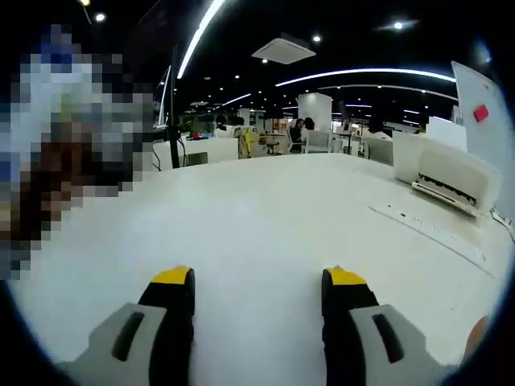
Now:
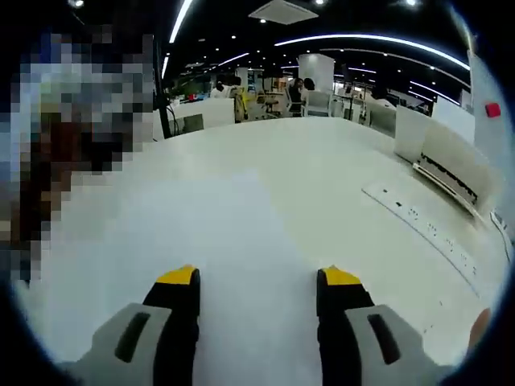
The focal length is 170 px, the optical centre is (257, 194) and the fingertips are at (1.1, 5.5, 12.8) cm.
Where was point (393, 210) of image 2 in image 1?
[398, 219]
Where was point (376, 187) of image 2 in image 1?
[379, 204]
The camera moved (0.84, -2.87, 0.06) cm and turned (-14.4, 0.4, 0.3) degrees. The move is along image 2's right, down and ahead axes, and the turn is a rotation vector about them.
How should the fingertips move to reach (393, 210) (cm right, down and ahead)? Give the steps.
In image 1: (398, 219)
Lens distortion: too large to triangulate
Depth by eye ≈ 17.9 cm
Right of the camera ≈ 18.9 cm
Down from the camera ≈ 2.1 cm
Offset = (right, down, depth) - fingertips = (18.9, 2.1, 17.9) - (1.1, 5.5, 12.8) = (17.8, -3.4, 5.1) cm
Between the fingers? no
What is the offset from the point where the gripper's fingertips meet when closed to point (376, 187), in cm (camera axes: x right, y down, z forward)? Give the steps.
In image 1: (379, 204)
Lens distortion: too large to triangulate
Depth by eye ≈ 22.5 cm
Right of the camera ≈ 19.1 cm
Down from the camera ≈ -1.2 cm
Offset = (right, down, depth) - fingertips = (19.1, -1.2, 22.5) - (1.1, 5.5, 12.8) = (18.0, -6.7, 9.7) cm
Between the fingers? no
